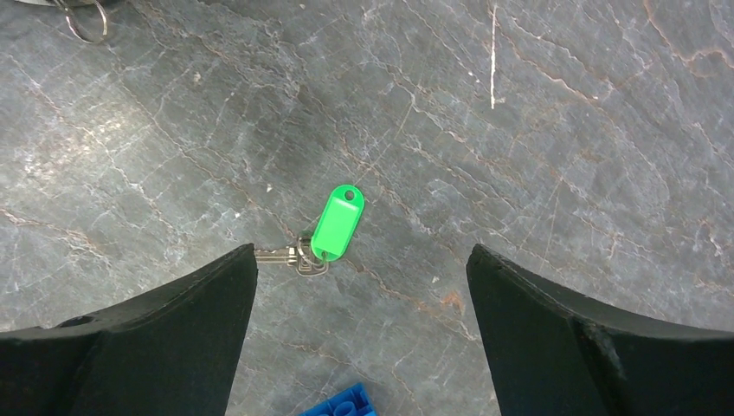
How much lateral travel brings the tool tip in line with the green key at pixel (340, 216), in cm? Estimate: 1.3 centimetres left.
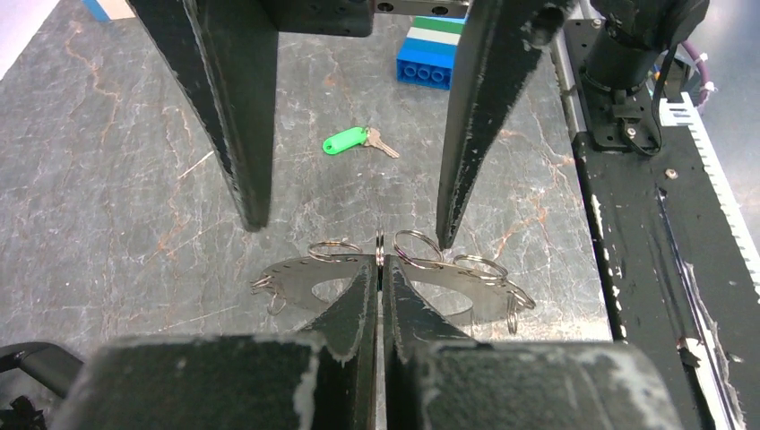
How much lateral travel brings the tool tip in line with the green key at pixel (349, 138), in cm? Estimate: 3.5 centimetres left.
